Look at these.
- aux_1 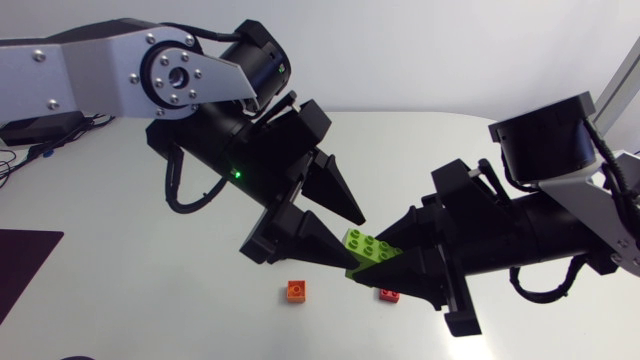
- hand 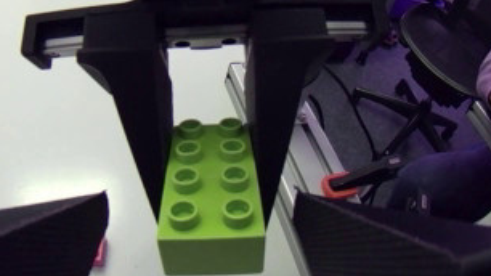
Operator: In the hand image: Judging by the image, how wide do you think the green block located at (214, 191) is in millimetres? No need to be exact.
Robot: A gripper closing on the green block located at (214, 191) needs an opening of about 30 millimeters.
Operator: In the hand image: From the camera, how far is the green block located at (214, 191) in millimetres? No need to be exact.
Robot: The green block located at (214, 191) is at a depth of 114 millimeters.
